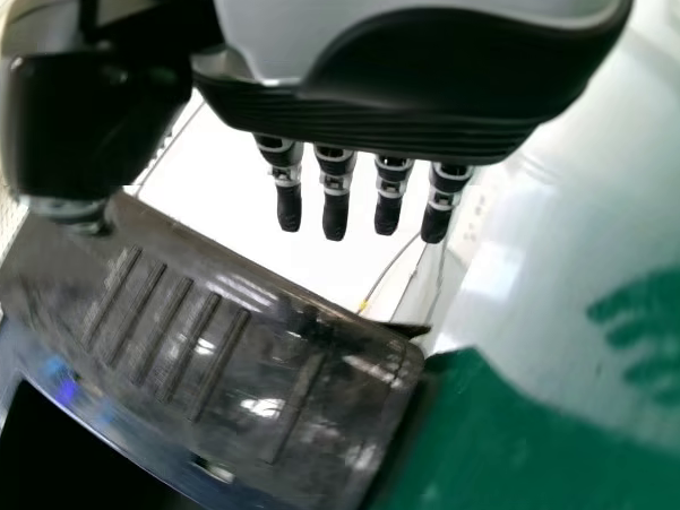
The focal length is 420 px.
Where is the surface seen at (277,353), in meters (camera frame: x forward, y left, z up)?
(0.205, 0.032, -0.050)

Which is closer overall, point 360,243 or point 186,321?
point 186,321

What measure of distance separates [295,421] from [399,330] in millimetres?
78

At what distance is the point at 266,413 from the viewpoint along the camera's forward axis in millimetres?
199

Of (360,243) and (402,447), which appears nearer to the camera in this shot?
(402,447)

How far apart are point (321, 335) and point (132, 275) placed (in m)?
0.106

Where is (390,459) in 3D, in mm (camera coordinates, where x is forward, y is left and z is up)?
(207, -26, -111)

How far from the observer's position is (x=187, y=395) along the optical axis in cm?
20.0

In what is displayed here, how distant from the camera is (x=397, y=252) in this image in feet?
2.517

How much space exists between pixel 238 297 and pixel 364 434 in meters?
0.095

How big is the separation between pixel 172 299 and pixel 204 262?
0.026 meters

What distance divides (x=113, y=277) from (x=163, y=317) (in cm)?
3.6

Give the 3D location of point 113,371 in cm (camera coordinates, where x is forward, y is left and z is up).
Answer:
(19.9, 12.2, -6.4)

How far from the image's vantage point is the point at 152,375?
0.200 metres

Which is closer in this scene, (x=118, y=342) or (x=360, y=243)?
(x=118, y=342)

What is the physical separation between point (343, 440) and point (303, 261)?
1.933 ft

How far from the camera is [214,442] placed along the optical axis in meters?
0.195

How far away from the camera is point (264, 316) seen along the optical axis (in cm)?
20.9

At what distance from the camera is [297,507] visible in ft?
0.619

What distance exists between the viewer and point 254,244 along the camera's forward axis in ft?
2.569

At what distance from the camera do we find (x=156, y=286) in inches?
8.13
